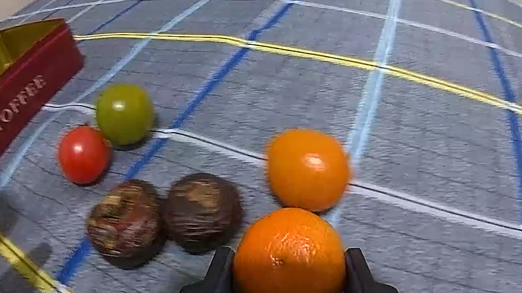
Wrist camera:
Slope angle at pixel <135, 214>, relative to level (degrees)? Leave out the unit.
20
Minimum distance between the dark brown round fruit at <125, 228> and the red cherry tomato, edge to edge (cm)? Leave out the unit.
3.5
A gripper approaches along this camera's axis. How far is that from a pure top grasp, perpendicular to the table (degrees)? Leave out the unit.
44
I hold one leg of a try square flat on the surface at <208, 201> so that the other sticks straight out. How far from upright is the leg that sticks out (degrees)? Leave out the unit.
8
